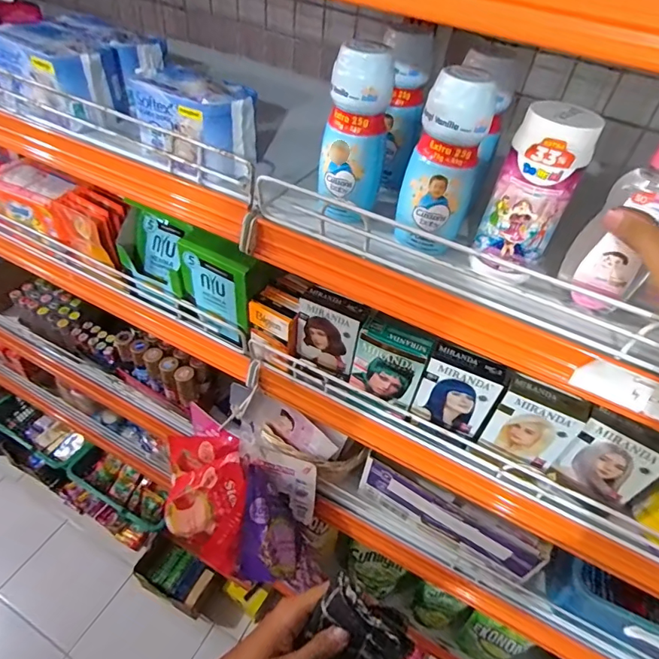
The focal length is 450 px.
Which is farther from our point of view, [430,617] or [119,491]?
[119,491]

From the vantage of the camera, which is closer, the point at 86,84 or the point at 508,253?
the point at 508,253

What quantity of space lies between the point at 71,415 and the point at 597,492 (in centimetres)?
113.2

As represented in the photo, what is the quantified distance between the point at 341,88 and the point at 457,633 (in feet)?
2.806

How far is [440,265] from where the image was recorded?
0.371m

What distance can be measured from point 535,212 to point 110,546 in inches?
60.05

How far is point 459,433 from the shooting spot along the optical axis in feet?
1.498

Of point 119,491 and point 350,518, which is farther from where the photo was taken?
point 119,491

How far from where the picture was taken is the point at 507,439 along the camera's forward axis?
0.429 metres

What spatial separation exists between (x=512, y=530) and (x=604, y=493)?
0.158 m

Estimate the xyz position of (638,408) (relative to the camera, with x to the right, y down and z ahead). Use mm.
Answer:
(216, 55, 319)

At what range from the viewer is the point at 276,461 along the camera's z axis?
59.8cm

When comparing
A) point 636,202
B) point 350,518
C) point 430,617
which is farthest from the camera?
point 430,617

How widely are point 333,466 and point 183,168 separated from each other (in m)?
0.409

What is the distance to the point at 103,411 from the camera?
104.3cm

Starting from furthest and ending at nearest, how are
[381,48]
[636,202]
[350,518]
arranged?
1. [350,518]
2. [381,48]
3. [636,202]

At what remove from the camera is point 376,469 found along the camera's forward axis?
0.561 metres

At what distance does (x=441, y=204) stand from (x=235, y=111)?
196mm

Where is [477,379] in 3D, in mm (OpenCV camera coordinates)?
(133, 45, 408)

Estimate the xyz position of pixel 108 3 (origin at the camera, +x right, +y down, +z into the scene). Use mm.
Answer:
(-384, -568, 792)

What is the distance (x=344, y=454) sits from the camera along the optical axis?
25.85 inches

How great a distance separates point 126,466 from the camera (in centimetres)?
117.9

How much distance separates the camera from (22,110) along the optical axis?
47.5cm
